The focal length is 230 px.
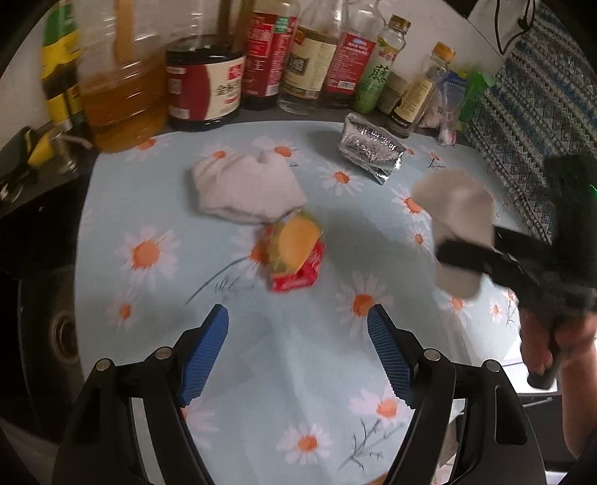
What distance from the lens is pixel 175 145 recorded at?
22.4 cm

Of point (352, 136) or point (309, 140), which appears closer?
point (352, 136)

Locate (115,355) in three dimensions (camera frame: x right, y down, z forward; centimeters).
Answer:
(-14.4, 8.2, 12.2)

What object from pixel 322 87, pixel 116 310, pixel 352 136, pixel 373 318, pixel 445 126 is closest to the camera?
pixel 373 318

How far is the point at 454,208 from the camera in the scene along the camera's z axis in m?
0.121

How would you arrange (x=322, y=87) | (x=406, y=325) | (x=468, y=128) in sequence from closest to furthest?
(x=406, y=325), (x=322, y=87), (x=468, y=128)

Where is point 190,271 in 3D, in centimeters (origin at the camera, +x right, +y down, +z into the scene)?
(-8.7, 1.7, 17.0)

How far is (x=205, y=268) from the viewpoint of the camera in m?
0.174

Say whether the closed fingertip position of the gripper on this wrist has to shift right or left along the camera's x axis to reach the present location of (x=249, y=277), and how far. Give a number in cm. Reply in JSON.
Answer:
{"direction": "left", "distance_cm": 3.9}

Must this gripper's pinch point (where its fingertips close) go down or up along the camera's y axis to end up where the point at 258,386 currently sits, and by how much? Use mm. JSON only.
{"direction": "down", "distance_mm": 64}

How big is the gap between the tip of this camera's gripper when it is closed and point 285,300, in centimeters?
5.0

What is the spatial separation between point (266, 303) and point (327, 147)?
212 millimetres

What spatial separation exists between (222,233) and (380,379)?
0.185m

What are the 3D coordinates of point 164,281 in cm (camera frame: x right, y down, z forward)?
(-10.7, 2.5, 16.0)

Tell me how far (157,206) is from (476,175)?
0.601 meters

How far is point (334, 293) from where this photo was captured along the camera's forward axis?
19.1 centimetres

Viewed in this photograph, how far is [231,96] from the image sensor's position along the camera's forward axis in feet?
0.734

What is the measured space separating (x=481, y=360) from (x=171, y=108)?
19.40 inches

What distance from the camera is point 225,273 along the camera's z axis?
0.579ft

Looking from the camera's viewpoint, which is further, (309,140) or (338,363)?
(309,140)

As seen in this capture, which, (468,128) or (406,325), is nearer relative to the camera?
(406,325)

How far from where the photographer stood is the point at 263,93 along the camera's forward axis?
260 millimetres

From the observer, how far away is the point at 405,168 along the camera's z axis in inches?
11.99

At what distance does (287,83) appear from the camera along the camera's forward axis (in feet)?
0.836

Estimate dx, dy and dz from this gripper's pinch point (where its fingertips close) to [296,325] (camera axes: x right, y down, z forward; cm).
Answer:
(-0.2, 2.4, 4.1)

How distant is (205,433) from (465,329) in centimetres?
28.2

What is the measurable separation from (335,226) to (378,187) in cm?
9.4
